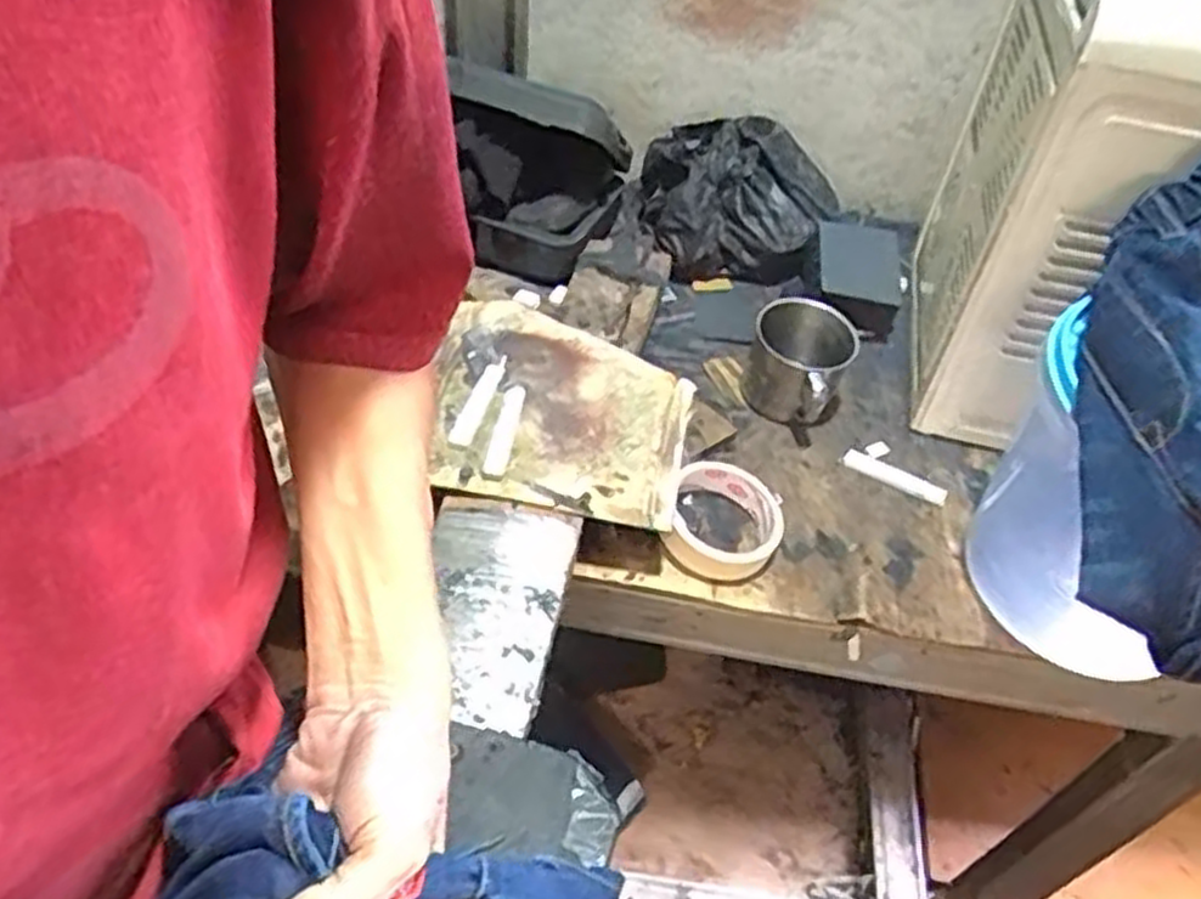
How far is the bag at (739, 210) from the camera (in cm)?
89.8
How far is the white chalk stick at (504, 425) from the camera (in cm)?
66.0
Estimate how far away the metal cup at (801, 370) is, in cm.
76.9
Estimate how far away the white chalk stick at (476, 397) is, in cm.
68.0
